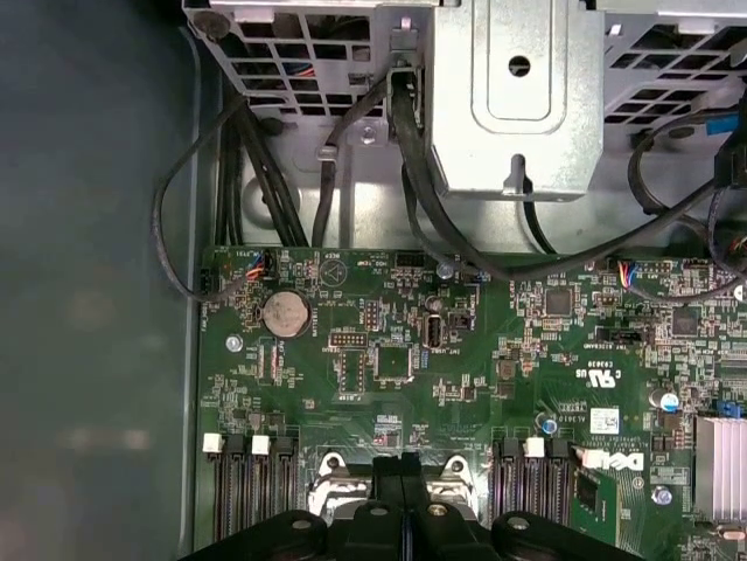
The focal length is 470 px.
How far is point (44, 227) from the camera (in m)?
0.115
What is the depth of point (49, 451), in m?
0.118
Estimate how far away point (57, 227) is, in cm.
12.0
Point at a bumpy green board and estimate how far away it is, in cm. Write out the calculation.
Position in the image: (519, 355)
Edge pixels: (198, 388), (698, 414)
Apparent span = √((698 - 198)² + (414 - 388)²) = 501 px
Physical span ≈ 22.7 cm
Depth = focal length × physical span / apparent span = 470 × 22.7 / 501 = 21.3 cm
